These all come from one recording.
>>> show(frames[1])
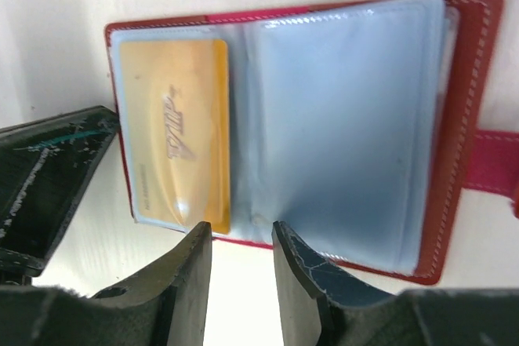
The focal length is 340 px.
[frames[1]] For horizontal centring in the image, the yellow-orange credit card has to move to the right.
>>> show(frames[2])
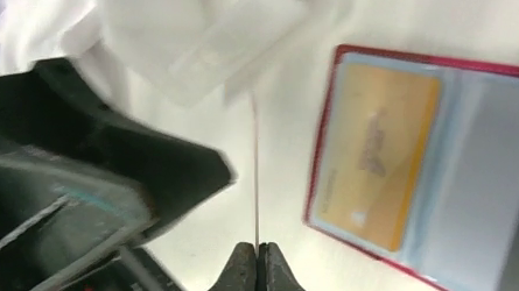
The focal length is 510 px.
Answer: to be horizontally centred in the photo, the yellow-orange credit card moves left.
